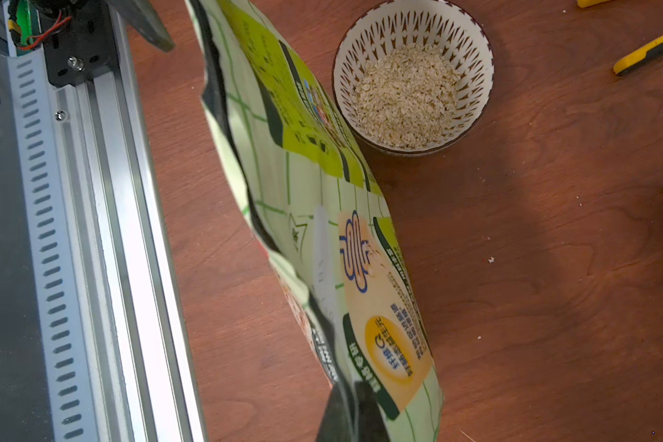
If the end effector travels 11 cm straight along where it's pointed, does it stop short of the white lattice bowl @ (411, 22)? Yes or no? Yes.
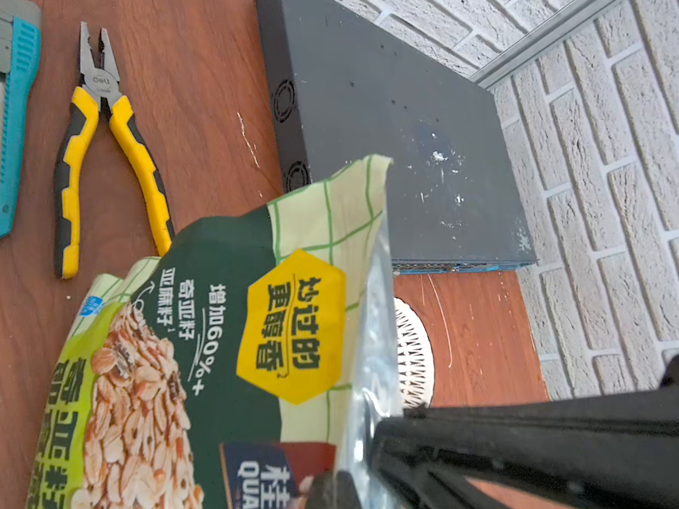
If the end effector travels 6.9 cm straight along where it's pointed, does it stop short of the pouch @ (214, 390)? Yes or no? No.
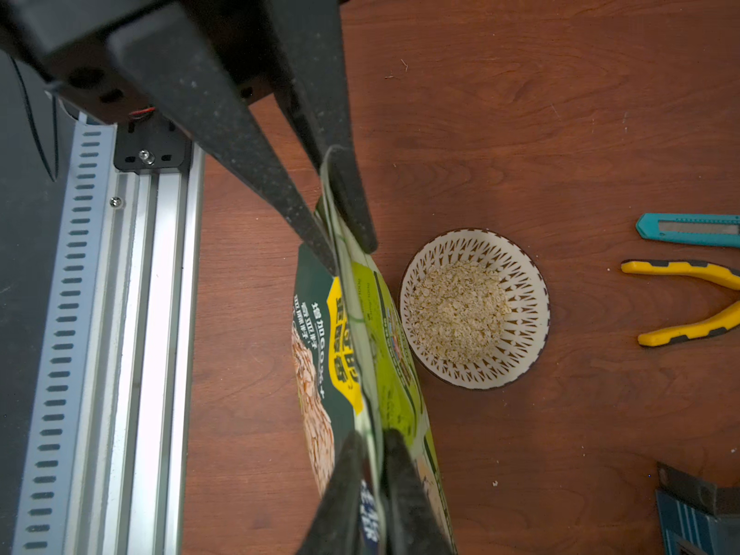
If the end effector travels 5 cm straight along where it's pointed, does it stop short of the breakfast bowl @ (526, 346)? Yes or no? Yes.
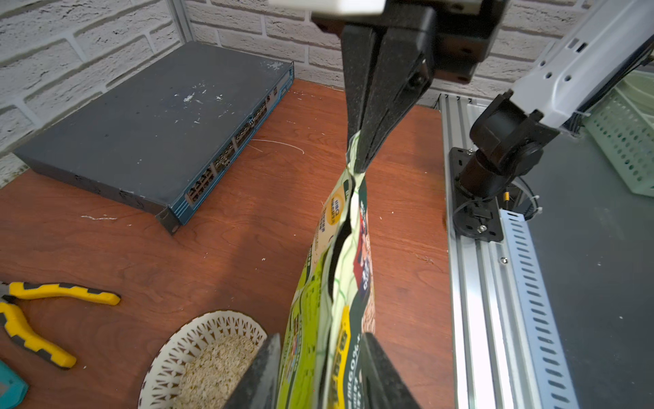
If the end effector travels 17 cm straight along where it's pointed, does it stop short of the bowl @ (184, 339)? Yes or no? No.
